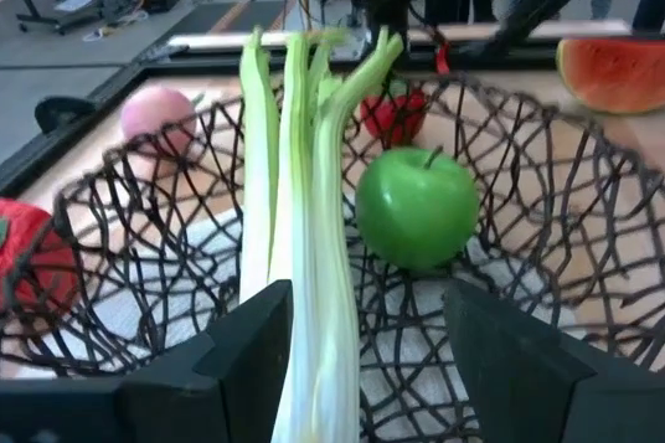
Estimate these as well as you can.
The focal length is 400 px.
Prompt: Should the robot shift its gripper right or left to make more space between the gripper and the green apple?
Response: left

Prompt: Seen in the photo, is the basket at (591,250) positioned left or right of the green apple?
Response: right

Prompt: Moving 6.2 cm along the pointing direction, do the gripper's fingertips undershoot the green apple?
Response: yes

Prompt: Would the fingertips undershoot the basket at (591,250) if the gripper advanced 20 cm?
Response: no

